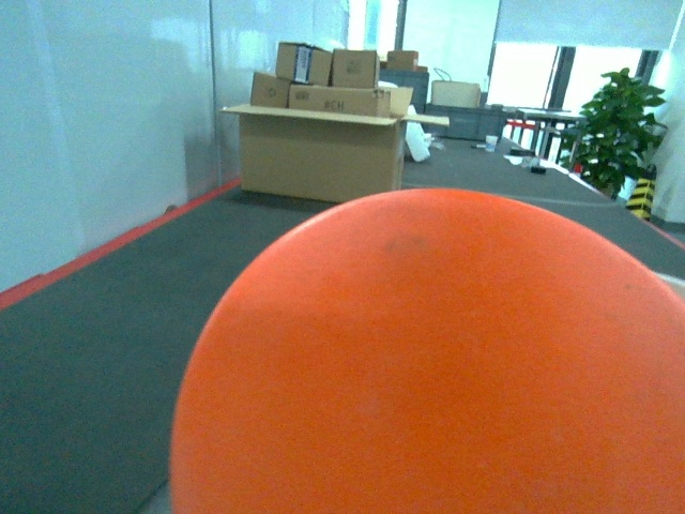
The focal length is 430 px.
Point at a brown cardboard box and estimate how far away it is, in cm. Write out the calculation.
Location: (270, 90)
Edges: (251, 87), (288, 94)
Size in the image = sqrt((288 - 251)**2 + (94 - 87)**2) = 38 px
Physical size ~ 11.5 cm
Depth = focal length * physical size / size in the image = 430 * 11.5 / 38 = 130.1 cm
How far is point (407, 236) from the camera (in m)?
0.089
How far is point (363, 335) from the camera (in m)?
0.075
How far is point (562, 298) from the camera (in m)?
0.078
